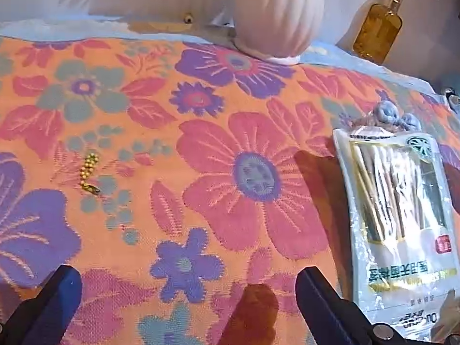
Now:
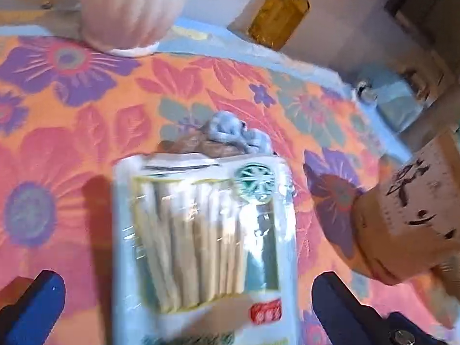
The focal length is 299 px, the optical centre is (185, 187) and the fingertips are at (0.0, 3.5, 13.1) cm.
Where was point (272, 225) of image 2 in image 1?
[435, 180]
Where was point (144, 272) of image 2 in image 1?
[363, 213]
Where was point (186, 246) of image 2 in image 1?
[389, 191]
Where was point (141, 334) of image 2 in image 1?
[368, 263]
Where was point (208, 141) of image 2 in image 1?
[380, 122]
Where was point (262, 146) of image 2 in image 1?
[417, 125]
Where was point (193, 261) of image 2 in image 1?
[395, 203]
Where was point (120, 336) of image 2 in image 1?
[356, 264]
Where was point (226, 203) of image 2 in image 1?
[407, 162]
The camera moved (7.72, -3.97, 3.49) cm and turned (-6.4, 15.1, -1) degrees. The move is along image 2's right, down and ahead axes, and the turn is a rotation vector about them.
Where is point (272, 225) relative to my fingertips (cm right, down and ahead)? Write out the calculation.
In image 1: (435, 180)
Lens distortion: large, but it has little effect on this depth
Without the rotation = (435, 180) rotated by (6.4, -15.1, 1) degrees = (325, 153)
Parallax in y = 153 - 225 = -72 px
Pixels from centre = 153 - 187 = -34 px
Depth = (focal length · move down - pixels from centre · move ahead) / parallax = (299 · (-3.97) - (-34) · 3.49) / (-72) = (-1187.03 - (-118.66)) / (-72) = -1068.37 / (-72) = 14.8 cm
Right of the camera ≈ 4.5 cm
Down from the camera ≈ 1.9 cm
From the fingertips = (right, down, depth) - fingertips = (4.5, 1.9, 14.8) - (0.0, 3.5, 13.1) = (4.5, -1.6, 1.7) cm
Between the fingers? no
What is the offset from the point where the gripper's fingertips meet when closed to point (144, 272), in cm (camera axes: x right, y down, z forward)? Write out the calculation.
In image 1: (363, 213)
Lens distortion: too large to triangulate
Estimated depth ≈ 13.0 cm
Right of the camera ≈ -1.9 cm
Down from the camera ≈ 3.8 cm
From the fingertips = (right, down, depth) - fingertips = (-1.9, 3.8, 13.0) - (0.0, 3.5, 13.1) = (-1.9, 0.3, -0.1) cm
Between the fingers? yes
